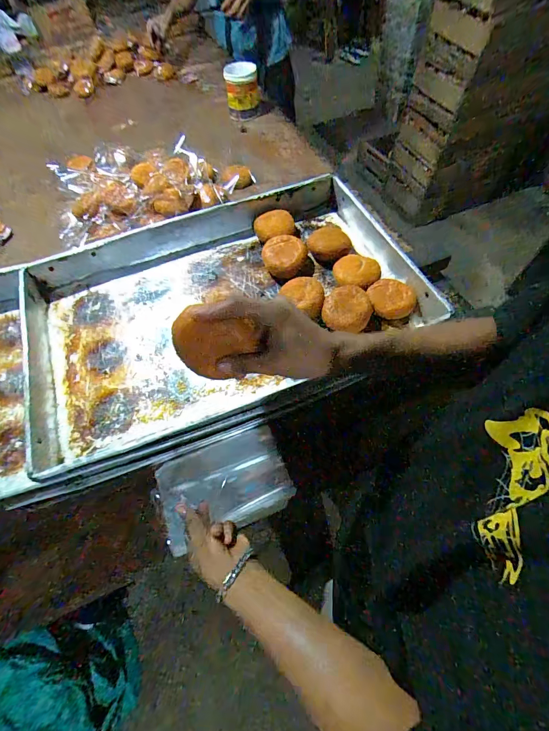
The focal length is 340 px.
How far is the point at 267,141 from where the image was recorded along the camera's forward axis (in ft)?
3.882

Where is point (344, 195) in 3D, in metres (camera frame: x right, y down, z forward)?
(0.141, -0.342, 0.685)

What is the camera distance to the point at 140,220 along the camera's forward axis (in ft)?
2.833

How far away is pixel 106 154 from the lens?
108.7cm

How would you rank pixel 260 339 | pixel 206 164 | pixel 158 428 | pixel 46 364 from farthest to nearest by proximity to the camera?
pixel 206 164, pixel 46 364, pixel 158 428, pixel 260 339

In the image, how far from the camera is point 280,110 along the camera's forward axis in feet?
4.574

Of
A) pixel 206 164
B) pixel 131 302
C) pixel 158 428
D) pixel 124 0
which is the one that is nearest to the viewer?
pixel 158 428

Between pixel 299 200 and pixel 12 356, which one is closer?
pixel 12 356

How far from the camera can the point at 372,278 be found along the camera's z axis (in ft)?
1.960

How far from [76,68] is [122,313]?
5.345ft

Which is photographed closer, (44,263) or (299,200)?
(44,263)

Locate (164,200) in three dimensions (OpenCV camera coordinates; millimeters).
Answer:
(-267, -400, 826)

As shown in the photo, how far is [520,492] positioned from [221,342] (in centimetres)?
24.8

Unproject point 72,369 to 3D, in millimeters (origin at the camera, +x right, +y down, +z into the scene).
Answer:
(-334, 6, 565)

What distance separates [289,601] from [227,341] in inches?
11.85

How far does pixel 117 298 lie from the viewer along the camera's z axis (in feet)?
2.115

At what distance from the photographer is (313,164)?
113.3cm

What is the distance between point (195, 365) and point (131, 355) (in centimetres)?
29.3

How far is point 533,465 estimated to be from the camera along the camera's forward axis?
0.192 m

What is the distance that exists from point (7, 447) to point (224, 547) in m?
0.351

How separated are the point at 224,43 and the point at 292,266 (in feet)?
4.752

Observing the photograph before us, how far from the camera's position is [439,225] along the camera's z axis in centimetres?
79.2

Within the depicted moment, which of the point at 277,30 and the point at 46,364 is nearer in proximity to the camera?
the point at 46,364
